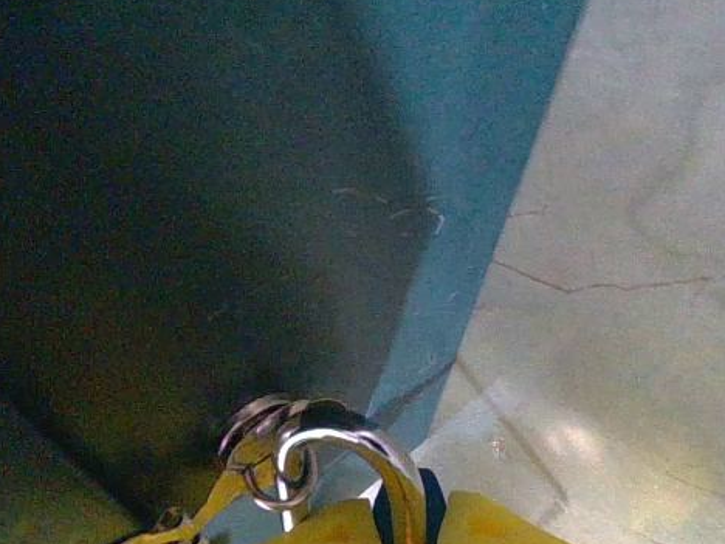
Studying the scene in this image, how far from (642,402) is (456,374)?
47 millimetres

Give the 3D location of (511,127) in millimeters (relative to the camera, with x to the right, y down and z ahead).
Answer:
(17, -16, 70)

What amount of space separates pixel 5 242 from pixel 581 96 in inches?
2.19

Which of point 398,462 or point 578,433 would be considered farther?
point 578,433

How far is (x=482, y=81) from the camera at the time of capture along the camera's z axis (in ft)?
0.20

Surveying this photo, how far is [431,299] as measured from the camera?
0.09 meters

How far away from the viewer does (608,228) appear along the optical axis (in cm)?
7.2

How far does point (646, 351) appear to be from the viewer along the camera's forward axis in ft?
0.25

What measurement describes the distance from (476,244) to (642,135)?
3.0 cm

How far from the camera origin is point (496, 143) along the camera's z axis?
0.07 meters

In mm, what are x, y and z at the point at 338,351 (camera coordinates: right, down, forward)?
(-3, 11, 83)

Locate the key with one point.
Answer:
(375, 467)

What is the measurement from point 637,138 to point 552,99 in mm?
11

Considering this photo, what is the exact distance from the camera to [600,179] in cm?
6.9

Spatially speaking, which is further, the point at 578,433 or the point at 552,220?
the point at 578,433

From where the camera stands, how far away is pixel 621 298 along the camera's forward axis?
7.5 cm

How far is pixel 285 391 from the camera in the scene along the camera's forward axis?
0.08m

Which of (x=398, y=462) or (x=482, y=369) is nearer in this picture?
(x=398, y=462)
